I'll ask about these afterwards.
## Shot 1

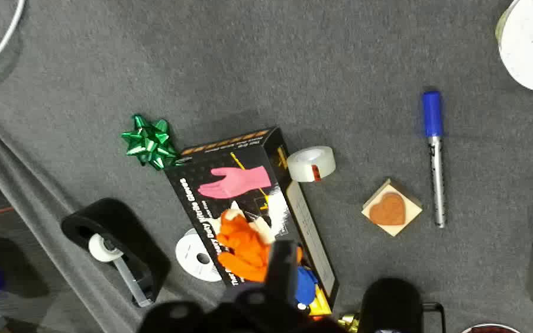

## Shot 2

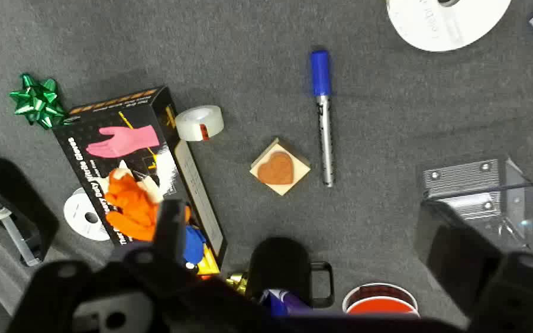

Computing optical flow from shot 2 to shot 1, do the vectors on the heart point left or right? Right
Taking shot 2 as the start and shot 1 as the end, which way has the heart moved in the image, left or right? Right
